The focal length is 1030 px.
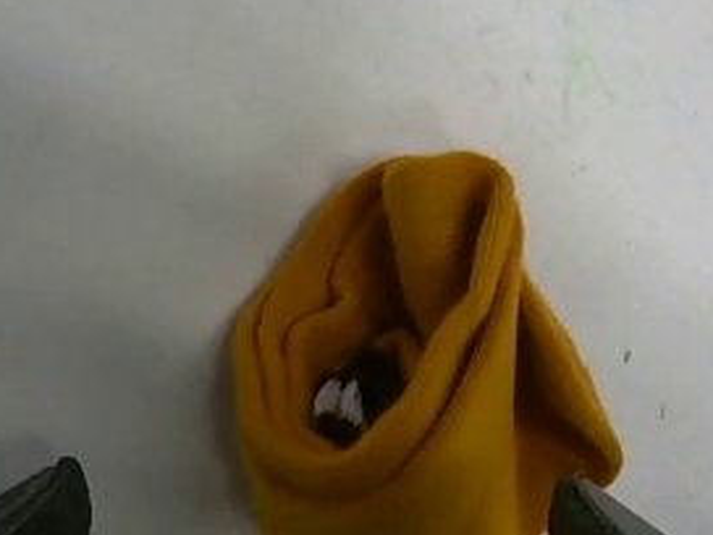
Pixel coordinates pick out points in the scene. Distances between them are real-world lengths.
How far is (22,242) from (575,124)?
4.60 inches

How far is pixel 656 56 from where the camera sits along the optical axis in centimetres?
22.6

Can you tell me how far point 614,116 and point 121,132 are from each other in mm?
112

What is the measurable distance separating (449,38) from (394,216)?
0.042 metres

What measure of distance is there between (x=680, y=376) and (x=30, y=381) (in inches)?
6.75

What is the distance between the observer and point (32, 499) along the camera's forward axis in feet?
0.414

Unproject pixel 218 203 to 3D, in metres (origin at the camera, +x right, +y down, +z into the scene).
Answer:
(-0.022, -0.010, 0.168)

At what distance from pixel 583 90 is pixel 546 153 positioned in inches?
0.60

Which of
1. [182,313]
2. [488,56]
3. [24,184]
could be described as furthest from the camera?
[488,56]

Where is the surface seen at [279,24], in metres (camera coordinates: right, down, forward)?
(-0.012, -0.038, 0.168)

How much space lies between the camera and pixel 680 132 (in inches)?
9.34

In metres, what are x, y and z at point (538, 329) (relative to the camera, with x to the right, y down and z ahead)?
(0.032, 0.011, 0.179)

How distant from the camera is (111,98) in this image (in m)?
0.153

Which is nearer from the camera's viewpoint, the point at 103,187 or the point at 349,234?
the point at 103,187

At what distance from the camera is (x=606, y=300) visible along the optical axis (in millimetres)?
236

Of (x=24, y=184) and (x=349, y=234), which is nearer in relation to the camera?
(x=24, y=184)

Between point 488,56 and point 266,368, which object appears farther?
point 488,56

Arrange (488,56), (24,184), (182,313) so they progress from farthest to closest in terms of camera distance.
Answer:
(488,56) → (182,313) → (24,184)

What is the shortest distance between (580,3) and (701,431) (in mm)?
128

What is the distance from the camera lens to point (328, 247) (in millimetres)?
176

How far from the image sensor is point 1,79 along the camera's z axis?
14.3 cm

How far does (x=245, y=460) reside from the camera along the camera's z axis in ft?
0.545

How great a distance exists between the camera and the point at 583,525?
12.6 cm
